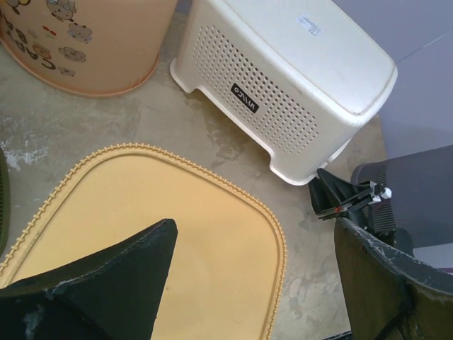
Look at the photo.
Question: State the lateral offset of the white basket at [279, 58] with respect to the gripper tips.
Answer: 0.02 m right.

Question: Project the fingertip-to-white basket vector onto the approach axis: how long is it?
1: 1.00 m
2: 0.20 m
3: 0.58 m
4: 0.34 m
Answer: 4

